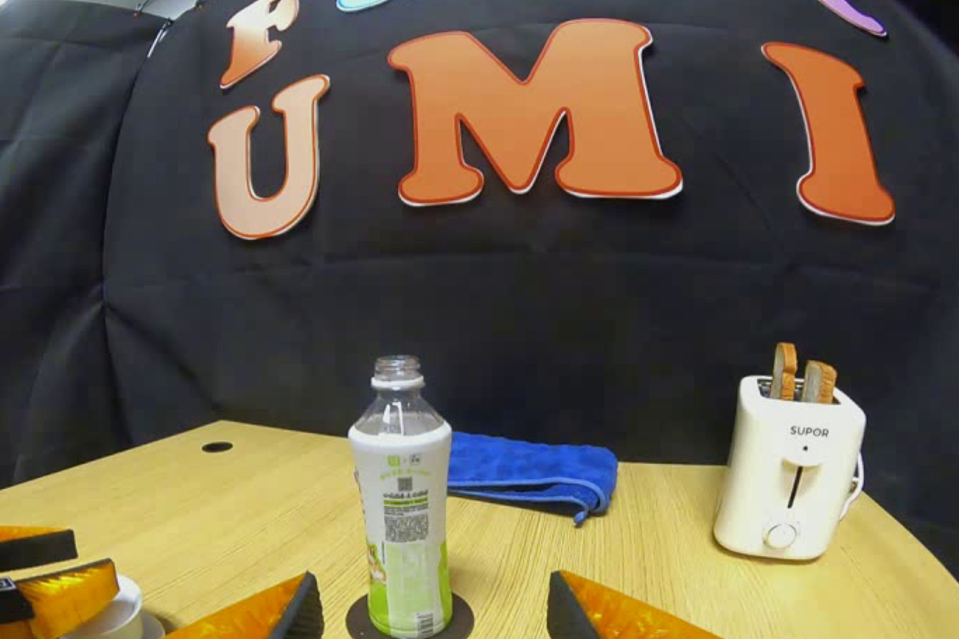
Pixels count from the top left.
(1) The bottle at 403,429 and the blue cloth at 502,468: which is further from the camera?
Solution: The blue cloth
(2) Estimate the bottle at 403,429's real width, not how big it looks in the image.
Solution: Approx. 4.6 centimetres
